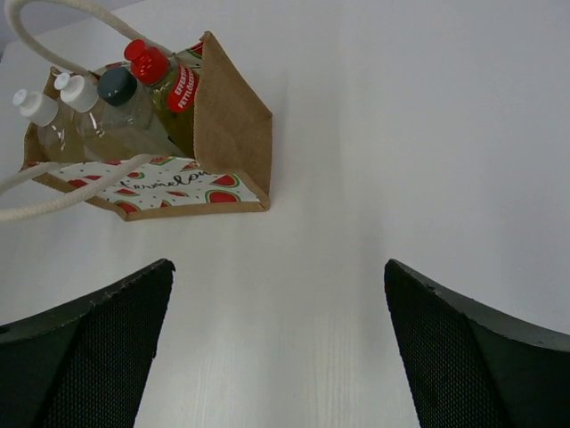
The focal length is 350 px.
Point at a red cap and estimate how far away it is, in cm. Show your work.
Location: (149, 62)
Edge pixels: (133, 73), (157, 49)
Size in pixels = √((157 − 133)² + (73 − 49)²) = 34 px
True size ≈ 2.8 cm
Distance = focal length × true size ÷ size in pixels = 350 × 2.8 ÷ 34 = 28.8 cm
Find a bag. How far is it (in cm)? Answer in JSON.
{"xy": [226, 178], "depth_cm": 35.8}
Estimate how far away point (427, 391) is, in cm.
10.6
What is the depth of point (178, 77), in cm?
30.1
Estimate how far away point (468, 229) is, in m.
0.346
